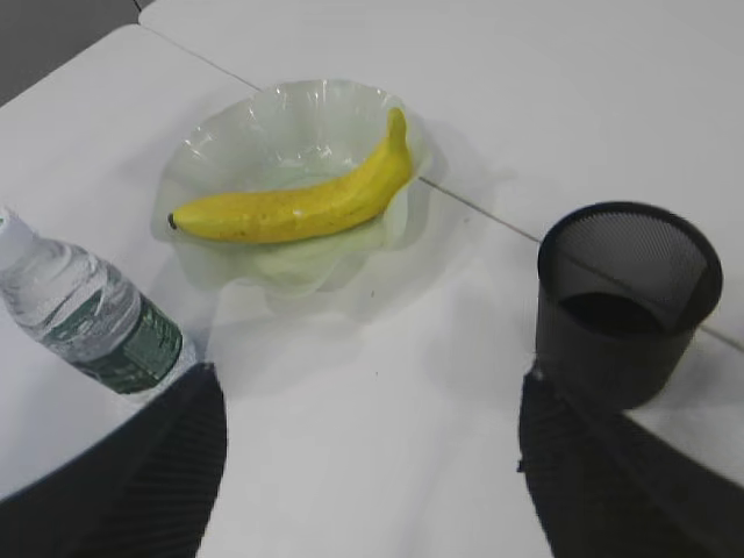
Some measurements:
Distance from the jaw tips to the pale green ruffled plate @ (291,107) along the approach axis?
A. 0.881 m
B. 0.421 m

B.

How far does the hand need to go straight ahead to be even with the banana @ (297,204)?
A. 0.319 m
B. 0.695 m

A.

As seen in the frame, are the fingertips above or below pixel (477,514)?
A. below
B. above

B.

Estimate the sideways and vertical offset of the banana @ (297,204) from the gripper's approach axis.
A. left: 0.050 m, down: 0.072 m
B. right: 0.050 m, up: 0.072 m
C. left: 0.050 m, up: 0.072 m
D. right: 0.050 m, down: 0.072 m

A.

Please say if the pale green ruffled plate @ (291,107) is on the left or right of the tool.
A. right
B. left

B.

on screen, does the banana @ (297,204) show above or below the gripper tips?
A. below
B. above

B.

